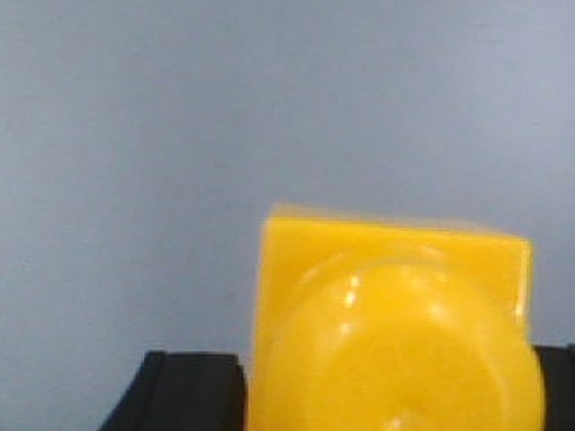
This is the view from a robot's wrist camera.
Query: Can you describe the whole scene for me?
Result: A shiny yellow-orange block with a large round raised part sits at the bottom of the view, between two black gripper fingers. Behind it is a plain, blue-grey surface with nothing else on it.
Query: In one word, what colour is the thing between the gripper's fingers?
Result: Yellow
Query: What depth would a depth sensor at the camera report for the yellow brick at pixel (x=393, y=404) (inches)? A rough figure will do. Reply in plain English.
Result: Close to 4 inches.
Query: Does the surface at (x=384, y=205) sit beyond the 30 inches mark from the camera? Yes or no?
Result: Yes
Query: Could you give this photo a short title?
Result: Yellow block between black gripper fingers
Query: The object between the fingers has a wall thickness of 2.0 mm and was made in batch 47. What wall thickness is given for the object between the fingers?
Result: 2.0 mm
